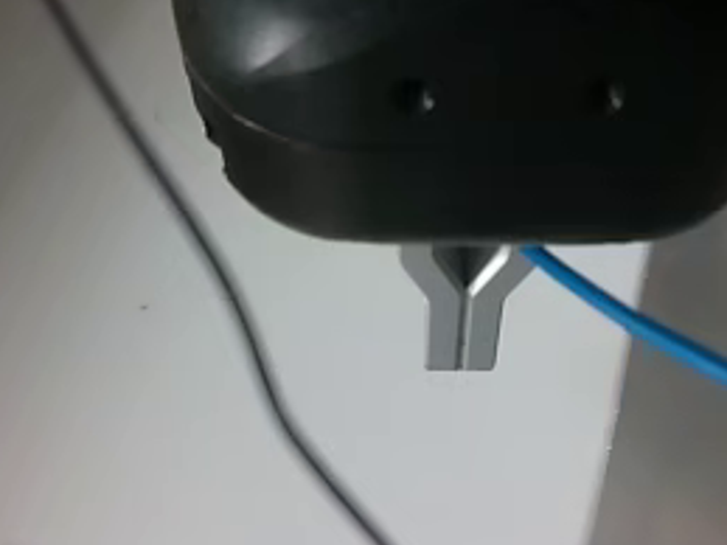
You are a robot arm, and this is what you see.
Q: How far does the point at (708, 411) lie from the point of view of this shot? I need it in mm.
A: That's 240 millimetres.
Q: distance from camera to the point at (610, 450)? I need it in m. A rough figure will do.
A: Somewhere near 0.24 metres.
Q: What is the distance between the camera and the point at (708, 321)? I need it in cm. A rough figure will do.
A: 26 centimetres or so.
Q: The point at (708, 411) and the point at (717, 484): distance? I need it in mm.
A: They're about 22 millimetres apart.
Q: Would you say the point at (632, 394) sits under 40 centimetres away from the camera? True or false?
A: true
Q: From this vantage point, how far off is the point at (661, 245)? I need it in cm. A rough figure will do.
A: Close to 28 centimetres.
